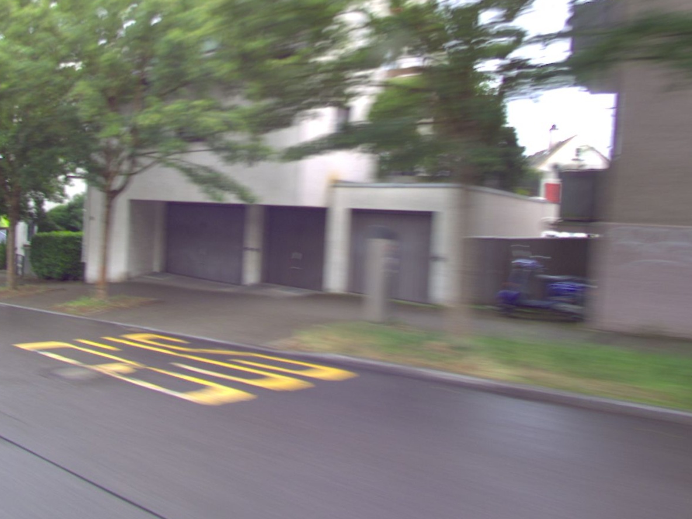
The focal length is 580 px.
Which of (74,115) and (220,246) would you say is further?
(220,246)

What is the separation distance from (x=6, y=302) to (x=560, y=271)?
13899 millimetres

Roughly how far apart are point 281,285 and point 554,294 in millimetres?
7557

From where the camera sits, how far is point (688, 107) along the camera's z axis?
382 inches

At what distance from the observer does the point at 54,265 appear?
68.2 feet

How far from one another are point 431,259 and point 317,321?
140 inches

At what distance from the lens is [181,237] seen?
19.0 m

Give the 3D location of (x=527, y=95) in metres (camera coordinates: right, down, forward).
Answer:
(2.36, -2.12, 8.08)

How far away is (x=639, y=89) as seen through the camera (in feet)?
32.8

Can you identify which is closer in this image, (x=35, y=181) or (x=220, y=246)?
(x=35, y=181)

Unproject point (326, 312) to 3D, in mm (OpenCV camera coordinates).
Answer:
(-451, 1109, 12752)

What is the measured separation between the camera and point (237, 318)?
12095mm

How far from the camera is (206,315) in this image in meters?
12.5

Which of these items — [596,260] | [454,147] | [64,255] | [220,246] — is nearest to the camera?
[454,147]

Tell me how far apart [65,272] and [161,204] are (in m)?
6.43

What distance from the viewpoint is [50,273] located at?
2119 cm

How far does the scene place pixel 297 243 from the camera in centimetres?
1617

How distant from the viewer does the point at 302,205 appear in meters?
14.2

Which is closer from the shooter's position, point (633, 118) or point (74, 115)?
point (633, 118)

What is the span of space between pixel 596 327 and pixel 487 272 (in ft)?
9.31

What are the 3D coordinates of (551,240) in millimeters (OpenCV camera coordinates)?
(3970, -385, 12260)

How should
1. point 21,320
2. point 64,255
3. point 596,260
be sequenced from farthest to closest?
point 64,255, point 21,320, point 596,260

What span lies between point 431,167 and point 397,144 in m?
1.81
